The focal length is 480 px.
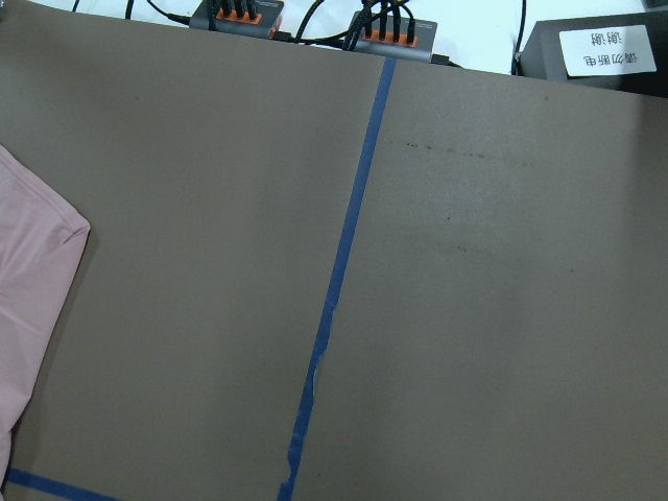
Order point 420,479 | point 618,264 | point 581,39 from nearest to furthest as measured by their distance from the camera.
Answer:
point 420,479 → point 618,264 → point 581,39

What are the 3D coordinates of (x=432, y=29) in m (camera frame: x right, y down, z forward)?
(0.104, -0.235, 0.516)

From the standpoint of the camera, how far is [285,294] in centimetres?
38.3

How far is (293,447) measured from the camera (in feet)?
1.164

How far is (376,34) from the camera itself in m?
0.513

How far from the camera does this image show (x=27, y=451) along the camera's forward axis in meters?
0.369

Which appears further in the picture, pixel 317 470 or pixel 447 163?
pixel 447 163

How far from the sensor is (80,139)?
432 millimetres

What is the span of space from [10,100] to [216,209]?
23.2 cm

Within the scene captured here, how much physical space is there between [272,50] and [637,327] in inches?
14.80

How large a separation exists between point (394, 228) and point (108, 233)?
0.789 ft

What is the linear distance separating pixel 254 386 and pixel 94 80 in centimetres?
31.5

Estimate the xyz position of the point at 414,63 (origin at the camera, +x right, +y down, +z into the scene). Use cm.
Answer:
(7.0, -16.3, 42.3)

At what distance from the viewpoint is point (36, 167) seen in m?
0.429

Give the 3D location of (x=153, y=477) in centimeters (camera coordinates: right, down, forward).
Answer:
(-13.4, 17.0, 35.7)

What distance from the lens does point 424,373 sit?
0.360m

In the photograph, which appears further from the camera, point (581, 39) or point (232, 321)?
point (581, 39)

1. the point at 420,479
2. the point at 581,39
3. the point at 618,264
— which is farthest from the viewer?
the point at 581,39

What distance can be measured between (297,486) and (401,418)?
0.293 feet

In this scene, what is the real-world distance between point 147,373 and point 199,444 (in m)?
0.069

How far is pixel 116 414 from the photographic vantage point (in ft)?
1.217

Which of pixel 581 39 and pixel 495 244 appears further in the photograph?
pixel 581 39

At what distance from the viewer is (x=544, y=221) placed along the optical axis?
38.1 cm
